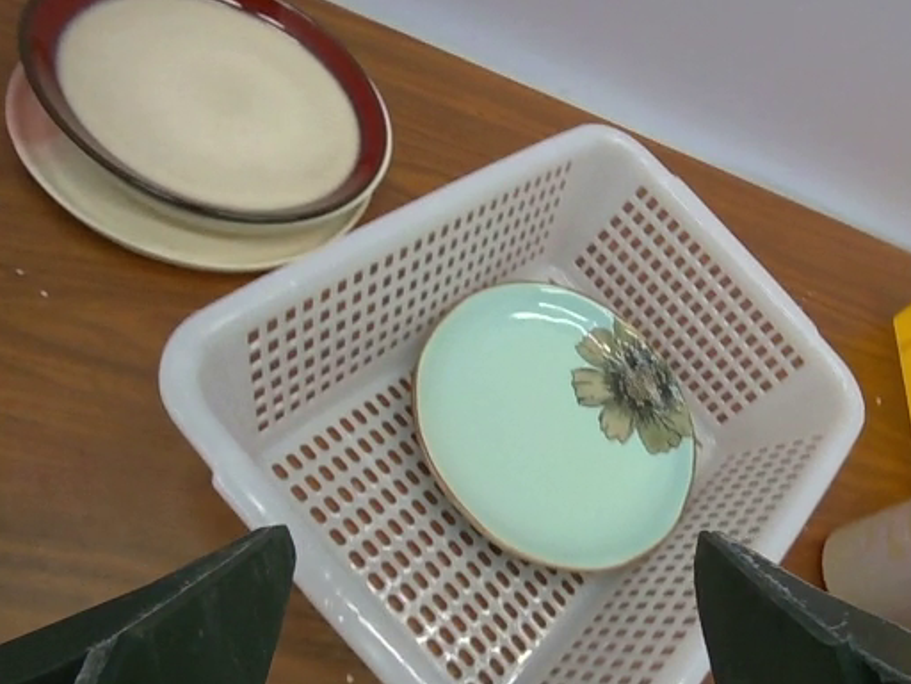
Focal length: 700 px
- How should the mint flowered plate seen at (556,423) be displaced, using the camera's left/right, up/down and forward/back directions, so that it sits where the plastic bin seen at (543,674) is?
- Left by 1.0 centimeters, down by 13.8 centimeters and back by 7.8 centimeters
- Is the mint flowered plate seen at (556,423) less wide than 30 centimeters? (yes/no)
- Yes
